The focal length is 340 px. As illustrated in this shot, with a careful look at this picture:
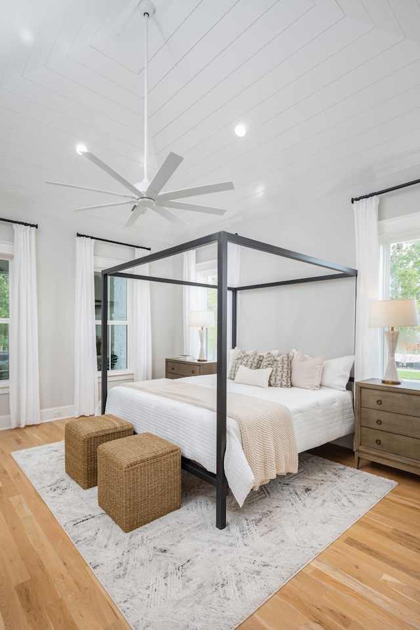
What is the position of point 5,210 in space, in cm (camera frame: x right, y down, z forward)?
(-240, -122, 403)

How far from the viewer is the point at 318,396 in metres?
2.87

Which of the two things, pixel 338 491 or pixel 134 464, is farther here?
pixel 338 491

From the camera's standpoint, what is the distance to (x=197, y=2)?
2.35 meters

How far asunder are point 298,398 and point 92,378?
2.91 m

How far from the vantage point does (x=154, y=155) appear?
381 cm

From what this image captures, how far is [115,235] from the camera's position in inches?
197

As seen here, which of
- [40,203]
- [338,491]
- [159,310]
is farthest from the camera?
[159,310]

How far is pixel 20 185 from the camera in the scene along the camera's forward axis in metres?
3.89

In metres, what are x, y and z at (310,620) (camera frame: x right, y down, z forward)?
(0.41, 1.25, 1.40)

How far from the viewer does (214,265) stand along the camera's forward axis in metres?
4.97

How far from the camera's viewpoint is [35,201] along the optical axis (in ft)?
13.7

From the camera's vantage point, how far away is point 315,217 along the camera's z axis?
148 inches

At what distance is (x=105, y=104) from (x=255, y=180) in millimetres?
1645

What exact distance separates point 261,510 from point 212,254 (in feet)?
11.5

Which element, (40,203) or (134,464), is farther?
(40,203)

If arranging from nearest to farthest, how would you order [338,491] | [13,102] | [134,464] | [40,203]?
[134,464] < [338,491] < [13,102] < [40,203]

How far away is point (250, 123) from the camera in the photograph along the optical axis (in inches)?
122

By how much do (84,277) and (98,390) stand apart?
5.06ft

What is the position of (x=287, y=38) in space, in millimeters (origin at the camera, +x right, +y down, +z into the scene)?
(542, -1929, 2393)

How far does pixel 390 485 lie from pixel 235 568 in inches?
59.1

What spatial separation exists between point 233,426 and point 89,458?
1.16 m
